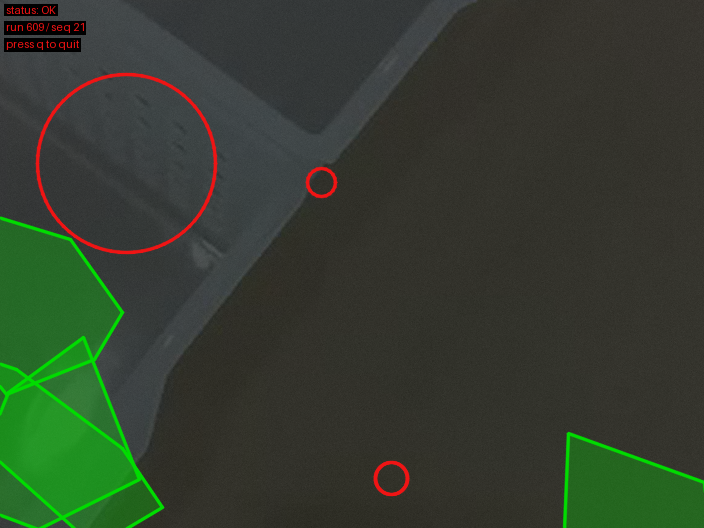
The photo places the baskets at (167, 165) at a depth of 24 cm.
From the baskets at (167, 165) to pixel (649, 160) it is 16 cm.
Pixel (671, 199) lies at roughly 30 cm from the camera.
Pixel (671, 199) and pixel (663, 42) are 6 cm apart.
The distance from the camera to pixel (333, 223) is 28 cm.
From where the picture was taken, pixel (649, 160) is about 30 cm away.
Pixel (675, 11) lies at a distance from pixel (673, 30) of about 1 cm.
